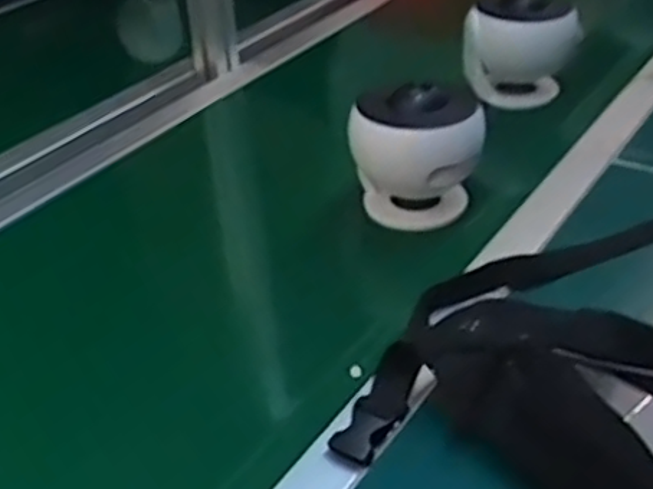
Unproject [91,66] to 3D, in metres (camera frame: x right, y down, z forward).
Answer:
(-0.396, -0.299, 1.457)

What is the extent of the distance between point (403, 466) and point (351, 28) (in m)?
1.112

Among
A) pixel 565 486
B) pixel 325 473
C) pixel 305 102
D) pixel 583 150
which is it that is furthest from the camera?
pixel 305 102

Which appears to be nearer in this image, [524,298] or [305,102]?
[524,298]

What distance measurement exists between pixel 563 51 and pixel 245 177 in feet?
1.486

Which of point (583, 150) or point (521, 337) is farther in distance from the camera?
point (583, 150)

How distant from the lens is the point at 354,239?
111.8 cm

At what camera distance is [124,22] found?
148.7 centimetres

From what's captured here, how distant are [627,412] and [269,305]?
2.522 feet

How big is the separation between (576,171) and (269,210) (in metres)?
0.456

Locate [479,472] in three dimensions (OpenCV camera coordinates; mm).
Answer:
(92, 137, 523)

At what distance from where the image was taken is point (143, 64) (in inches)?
59.01

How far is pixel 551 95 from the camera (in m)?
0.998

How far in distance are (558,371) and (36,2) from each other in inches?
45.70

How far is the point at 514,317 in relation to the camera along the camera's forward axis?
568 mm

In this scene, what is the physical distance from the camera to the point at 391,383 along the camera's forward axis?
23.08 inches

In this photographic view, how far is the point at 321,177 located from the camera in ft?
5.445

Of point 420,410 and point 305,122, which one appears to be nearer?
point 420,410

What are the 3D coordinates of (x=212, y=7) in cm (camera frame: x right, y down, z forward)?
(-14.1, -29.3, 107.0)

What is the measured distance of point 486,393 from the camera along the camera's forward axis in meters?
0.535

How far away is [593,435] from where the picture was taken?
0.478 metres

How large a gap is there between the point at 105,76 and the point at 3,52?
16.7cm

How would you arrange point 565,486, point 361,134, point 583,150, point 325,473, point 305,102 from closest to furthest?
point 565,486
point 325,473
point 361,134
point 583,150
point 305,102
